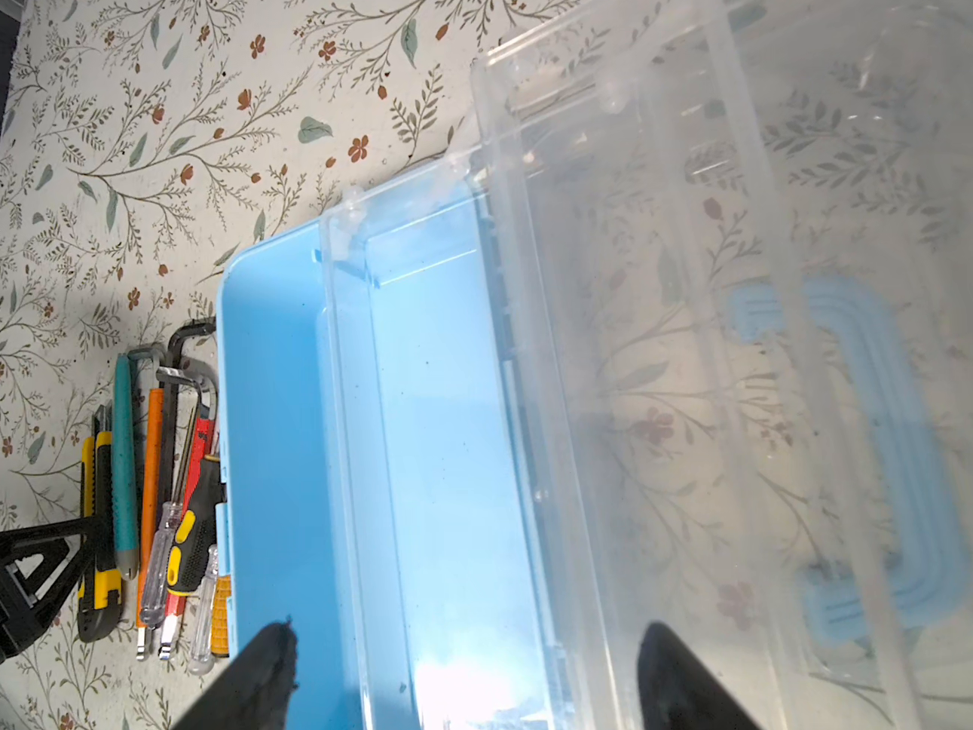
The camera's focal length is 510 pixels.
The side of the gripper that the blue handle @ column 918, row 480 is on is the right.
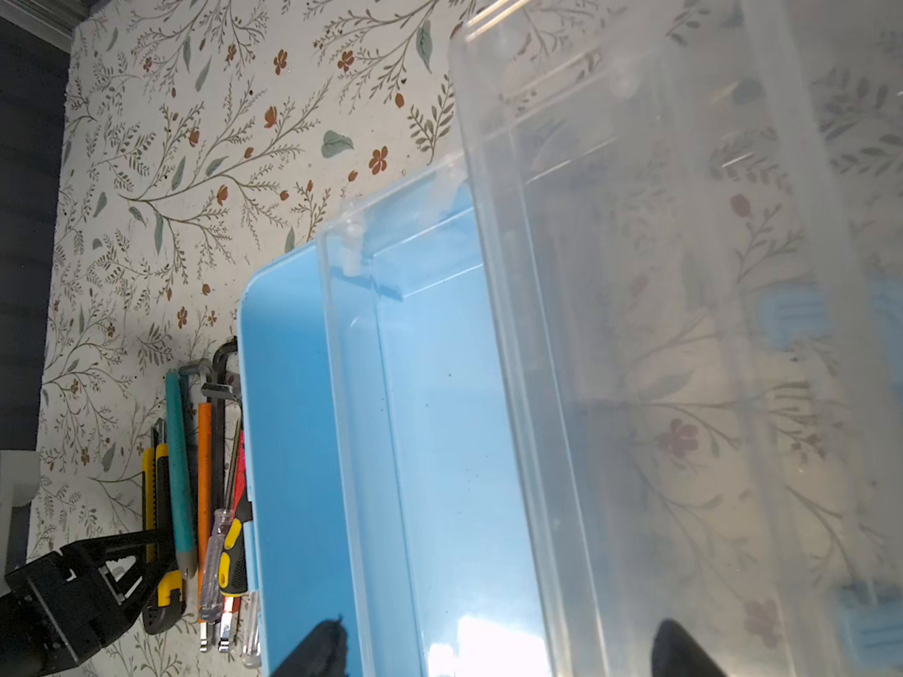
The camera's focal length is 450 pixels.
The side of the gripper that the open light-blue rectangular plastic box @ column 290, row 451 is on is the left.
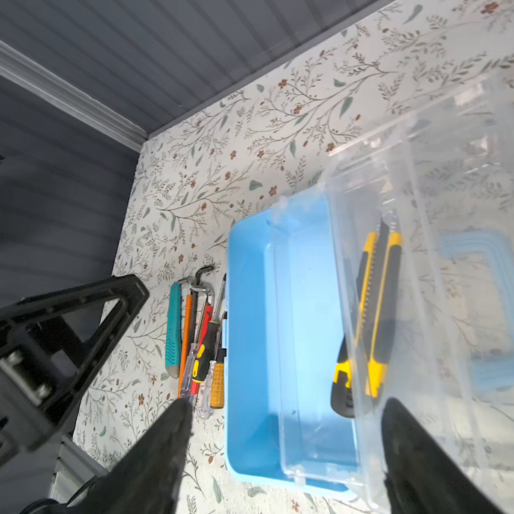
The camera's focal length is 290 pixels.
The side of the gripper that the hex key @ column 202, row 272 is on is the left.
